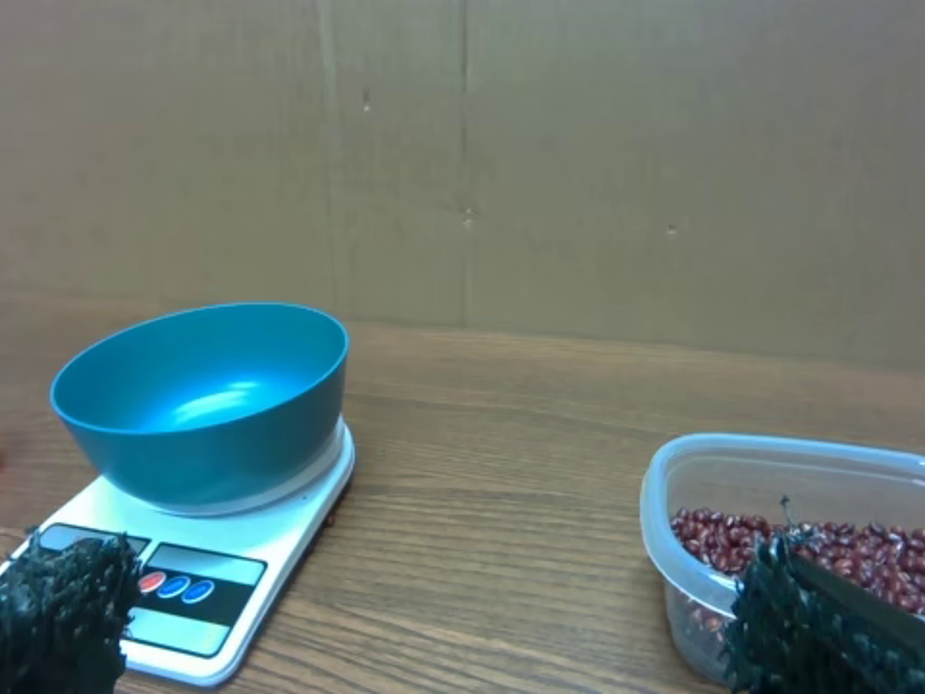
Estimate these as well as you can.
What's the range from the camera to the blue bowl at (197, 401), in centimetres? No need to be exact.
about 43cm

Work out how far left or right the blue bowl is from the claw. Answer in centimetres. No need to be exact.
17cm left

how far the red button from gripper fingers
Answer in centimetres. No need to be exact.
about 29cm

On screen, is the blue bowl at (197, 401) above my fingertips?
yes

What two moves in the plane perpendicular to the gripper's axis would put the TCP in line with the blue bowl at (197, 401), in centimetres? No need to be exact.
17cm left, then 15cm down

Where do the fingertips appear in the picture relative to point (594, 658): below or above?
above

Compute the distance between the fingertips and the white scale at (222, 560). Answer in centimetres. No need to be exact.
about 27cm

